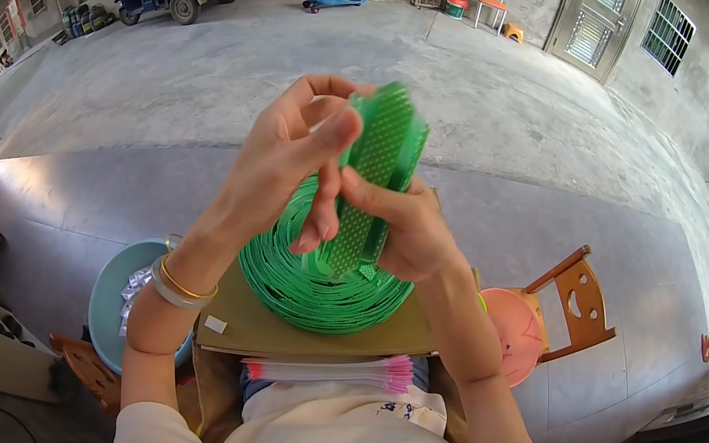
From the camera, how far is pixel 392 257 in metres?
0.209

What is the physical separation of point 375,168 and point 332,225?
0.048 meters

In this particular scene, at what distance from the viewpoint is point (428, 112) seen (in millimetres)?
1628

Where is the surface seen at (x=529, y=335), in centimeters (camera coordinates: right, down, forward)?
(45.9, 29.5, 61.8)

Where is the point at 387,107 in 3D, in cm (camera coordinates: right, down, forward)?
(2.0, -6.8, 16.6)

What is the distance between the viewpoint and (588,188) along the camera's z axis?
141.6cm

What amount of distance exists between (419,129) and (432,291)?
0.420 feet

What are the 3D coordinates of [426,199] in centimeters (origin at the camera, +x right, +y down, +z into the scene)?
(4.7, -1.4, 18.6)

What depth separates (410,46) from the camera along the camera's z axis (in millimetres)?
2191

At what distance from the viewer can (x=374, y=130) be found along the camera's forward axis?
0.566 feet

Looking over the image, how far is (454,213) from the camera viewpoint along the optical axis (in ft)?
4.028

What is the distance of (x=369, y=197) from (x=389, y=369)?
325 mm

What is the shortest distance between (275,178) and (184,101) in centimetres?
194.3

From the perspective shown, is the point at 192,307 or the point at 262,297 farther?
the point at 262,297

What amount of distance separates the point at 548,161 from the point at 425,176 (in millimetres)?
938

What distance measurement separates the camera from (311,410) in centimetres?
29.4

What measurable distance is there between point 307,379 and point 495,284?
0.893 m

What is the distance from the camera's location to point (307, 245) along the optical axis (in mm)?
165

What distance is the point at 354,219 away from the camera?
20.0 cm
